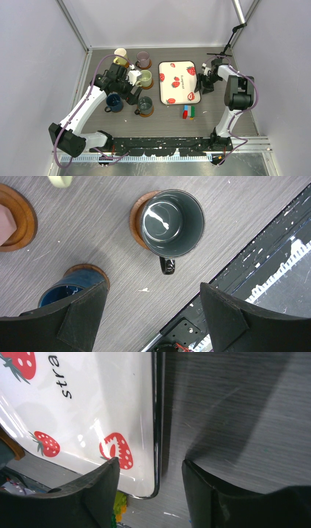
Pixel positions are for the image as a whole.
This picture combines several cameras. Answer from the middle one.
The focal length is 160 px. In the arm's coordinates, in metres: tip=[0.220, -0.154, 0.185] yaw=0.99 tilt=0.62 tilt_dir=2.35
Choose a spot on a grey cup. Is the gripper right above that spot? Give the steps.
Grey cup: at (172, 222)
Where the gripper would land: (141, 251)
Error right in the image: about 0.059 m
Error up in the image: about 0.056 m
Image right, in the arm's axes = (cos(yaw), sin(yaw)) = (cos(0.99), sin(0.99)) = (0.549, 0.836)
Image up, in the arm's axes = (-sin(yaw), cos(yaw)) = (-0.836, 0.549)
Move = error right * image right + error up * image up = 0.059 * (0.549, 0.836) + 0.056 * (-0.836, 0.549) = (-0.014, 0.080) m
New position = tip + move = (0.220, -0.154) + (-0.014, 0.080) = (0.206, -0.074) m
Distance to move = sqrt((-0.014)^2 + 0.080^2) = 0.081 m
Lined up (within 0.02 m)? 0.081 >= 0.02, so no
